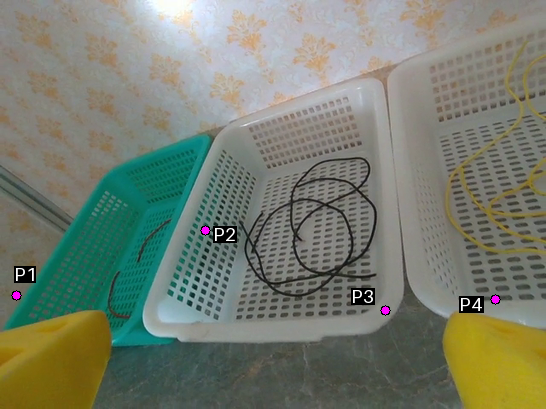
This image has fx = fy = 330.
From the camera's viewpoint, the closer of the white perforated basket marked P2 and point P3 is point P3.
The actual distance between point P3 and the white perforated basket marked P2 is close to two hundred sixty-nine millimetres.
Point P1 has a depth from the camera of seven hundred eleven millimetres.
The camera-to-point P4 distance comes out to three hundred millimetres.
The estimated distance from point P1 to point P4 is eight hundred seventy millimetres.
